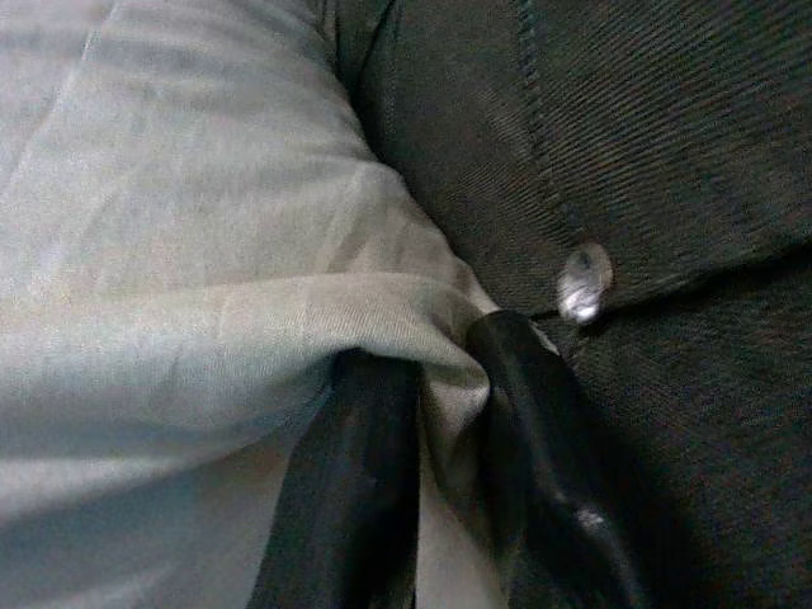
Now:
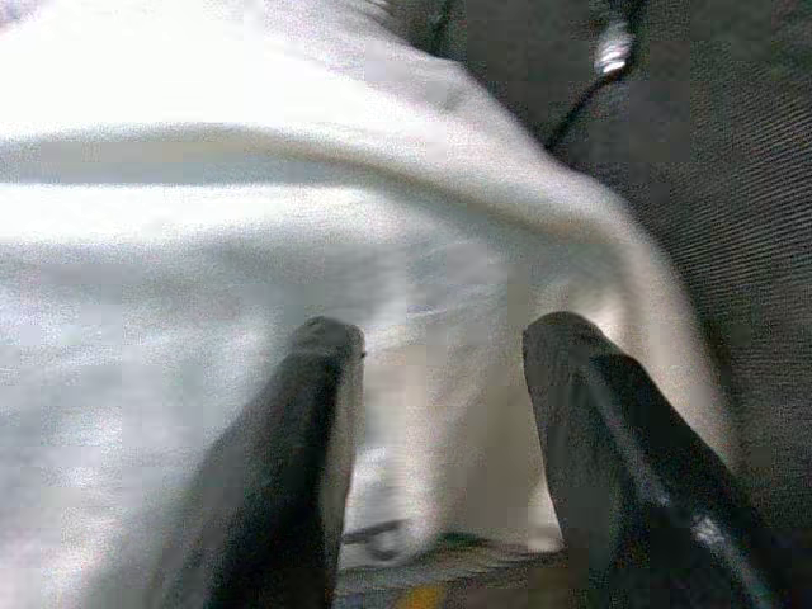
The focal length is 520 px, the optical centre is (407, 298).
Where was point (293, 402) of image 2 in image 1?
on the gripper
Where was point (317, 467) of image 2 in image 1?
on the gripper
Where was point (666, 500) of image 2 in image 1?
on the gripper
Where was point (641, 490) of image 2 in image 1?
on the gripper
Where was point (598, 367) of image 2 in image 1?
on the gripper
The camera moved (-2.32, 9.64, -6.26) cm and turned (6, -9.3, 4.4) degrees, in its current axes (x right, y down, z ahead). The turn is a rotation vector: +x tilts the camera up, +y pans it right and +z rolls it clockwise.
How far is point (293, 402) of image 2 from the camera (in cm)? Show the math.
Same point in image 1: it moves with the camera, so can't triangulate
Estimated depth ≈ 6.7 cm
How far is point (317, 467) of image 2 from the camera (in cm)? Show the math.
Same point in image 1: it moves with the camera, so can't triangulate
Estimated depth ≈ 6.0 cm
